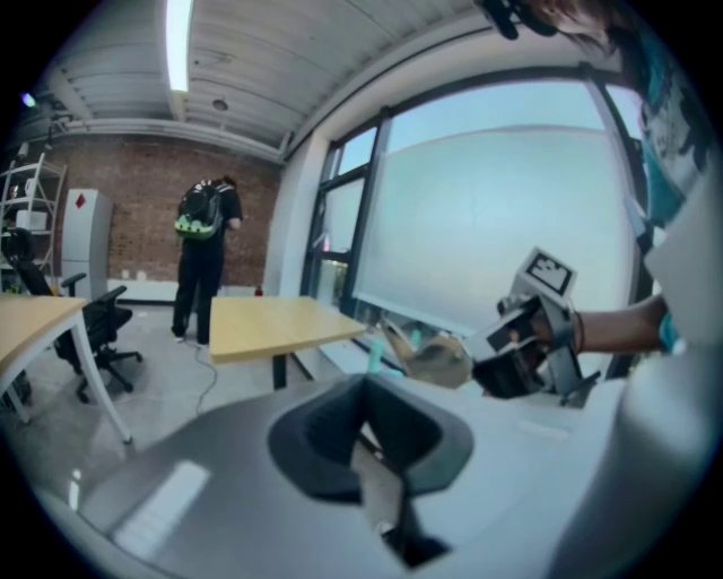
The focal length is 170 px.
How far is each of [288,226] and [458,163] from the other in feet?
5.982

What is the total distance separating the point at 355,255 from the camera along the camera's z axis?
1374mm

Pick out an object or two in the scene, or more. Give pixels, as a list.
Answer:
- backpack (199, 212)

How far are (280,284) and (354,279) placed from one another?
1.079m

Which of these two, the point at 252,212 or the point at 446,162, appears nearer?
the point at 446,162

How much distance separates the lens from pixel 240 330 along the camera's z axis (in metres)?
0.517

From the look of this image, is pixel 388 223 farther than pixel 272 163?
No

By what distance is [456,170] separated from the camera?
34.15 inches

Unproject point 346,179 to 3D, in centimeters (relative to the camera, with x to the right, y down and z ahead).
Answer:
(-17.5, -112.7, 157.7)

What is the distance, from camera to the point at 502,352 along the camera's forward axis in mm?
130

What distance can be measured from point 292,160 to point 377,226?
2.235 meters

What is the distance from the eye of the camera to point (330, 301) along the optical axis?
2.003 m

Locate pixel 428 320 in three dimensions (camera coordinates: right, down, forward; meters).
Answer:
(0.417, 0.206, 1.034)

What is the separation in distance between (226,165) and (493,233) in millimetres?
3519

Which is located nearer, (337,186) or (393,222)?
(393,222)

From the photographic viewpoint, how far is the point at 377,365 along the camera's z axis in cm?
97.5

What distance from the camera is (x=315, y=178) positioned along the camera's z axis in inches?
74.64

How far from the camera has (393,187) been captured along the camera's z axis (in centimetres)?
123.1
